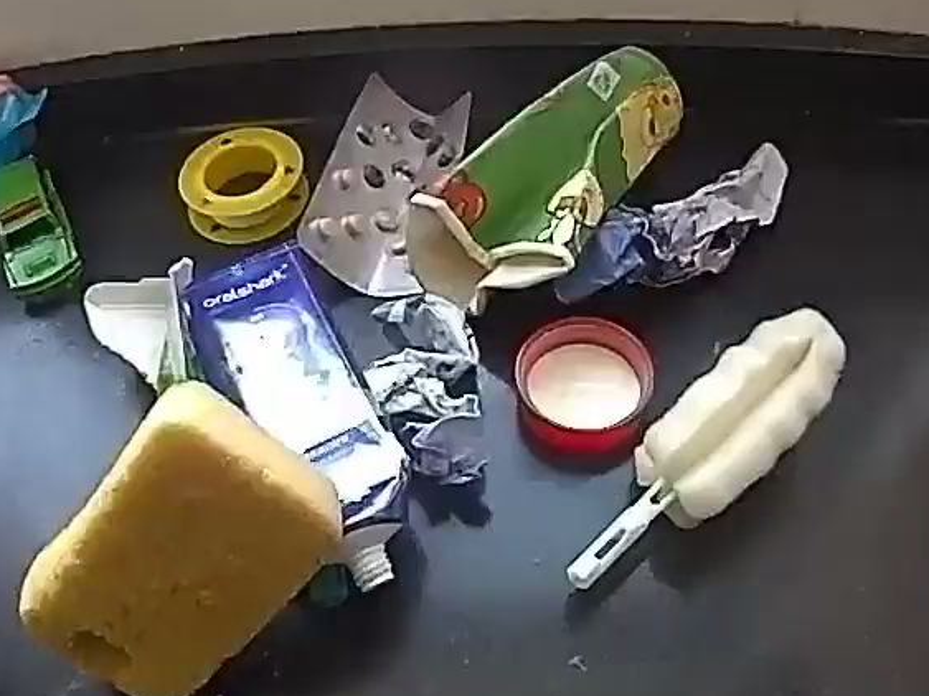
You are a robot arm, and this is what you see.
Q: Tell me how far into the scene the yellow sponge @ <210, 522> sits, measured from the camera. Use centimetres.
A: 27.9 centimetres
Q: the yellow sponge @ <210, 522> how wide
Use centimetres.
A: 6.4 centimetres
